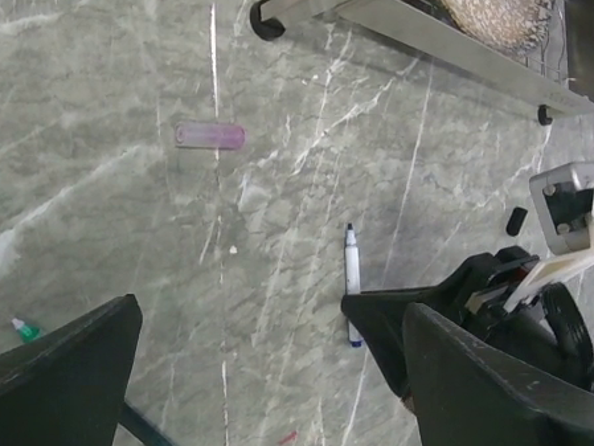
<question>Is pixel [81, 99] or pixel [355, 416] the nearer one?</question>
<answer>pixel [81, 99]</answer>
<question>Pixel [118, 354] — depth (meters)?</question>
<answer>0.130</answer>
<question>Would pixel [119, 287] be more than 0.5 m from the camera in this shot? Yes or no?</question>
<answer>no</answer>
<question>Compute the depth of pixel [488, 70] in camera coordinates. In meters, please.</question>
<answer>0.398</answer>
<question>What distance separates pixel [167, 260] from the camera (meters)?</question>
<answer>0.273</answer>
<question>Are the camera and pixel [177, 244] separated by more than 0.2 m? Yes or no?</question>
<answer>yes</answer>
<question>Could you tell me how far apart pixel [81, 99] and pixel [177, 244] really are (meters)?</question>
<answer>0.085</answer>
